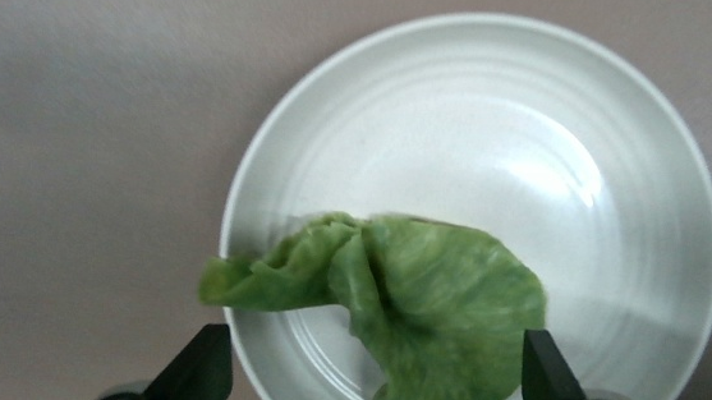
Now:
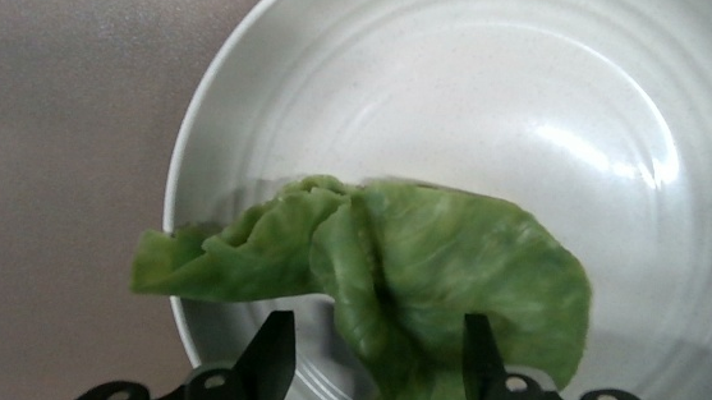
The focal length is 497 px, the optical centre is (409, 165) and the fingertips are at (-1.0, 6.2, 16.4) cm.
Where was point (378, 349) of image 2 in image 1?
[383, 346]
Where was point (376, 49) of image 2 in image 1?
[379, 115]
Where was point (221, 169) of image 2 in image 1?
[261, 209]
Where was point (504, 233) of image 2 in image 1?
[478, 255]
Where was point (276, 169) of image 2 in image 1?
[302, 207]
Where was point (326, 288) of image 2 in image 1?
[341, 299]
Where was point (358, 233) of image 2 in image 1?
[367, 256]
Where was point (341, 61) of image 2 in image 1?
[352, 125]
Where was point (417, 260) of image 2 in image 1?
[412, 276]
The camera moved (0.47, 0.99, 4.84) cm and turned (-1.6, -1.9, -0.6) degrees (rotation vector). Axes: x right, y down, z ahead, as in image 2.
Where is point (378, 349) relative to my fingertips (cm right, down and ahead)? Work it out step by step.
Same point in image 1: (383, 346)
Lens distortion: small
Without the rotation = (383, 346) rotated by (1.6, 1.9, 0.6) degrees = (398, 330)
Parallax in x = 398 - 378 = 20 px
Pixels from centre = 398 - 409 = -11 px
Depth = (focal length * move right - pixels from centre * move ahead) / parallax = (497 * 0.47 - (-11) * 4.84) / 20 = (233.59 - (-53.24)) / 20 = 286.83 / 20 = 14.3 cm
Right of the camera = (x - centre x) * depth / focal length = (378 - 409) * 14.3 / 497 = -0.9 cm
Down from the camera = (y - centre y) * depth / focal length = (349 - 165) * 14.3 / 497 = 5.3 cm
Offset = (right, down, depth) - fingertips = (-0.9, 5.3, 14.3) - (-1.0, 6.2, 16.4) = (0.1, -0.9, -2.1) cm
Between the fingers? maybe
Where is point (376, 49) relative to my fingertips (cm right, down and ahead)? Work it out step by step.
Same point in image 1: (379, 115)
Lens distortion: small
Without the rotation = (379, 115) rotated by (1.6, 1.9, 0.6) degrees = (396, 101)
Parallax in y = 101 - 49 = 52 px
Pixels from centre = 101 - 165 = -64 px
Depth = (focal length * move down - pixels from centre * move ahead) / parallax = (497 * 0.99 - (-64) * 4.84) / 52 = (492.03 - (-309.76)) / 52 = 801.79 / 52 = 15.4 cm
Right of the camera = (x - centre x) * depth / focal length = (376 - 409) * 15.4 / 497 = -1.0 cm
Down from the camera = (y - centre y) * depth / focal length = (49 - 165) * 15.4 / 497 = -3.6 cm
Offset = (right, down, depth) - fingertips = (-1.0, -3.6, 15.4) - (-1.0, 6.2, 16.4) = (0.0, -9.8, -1.0) cm
Between the fingers? no
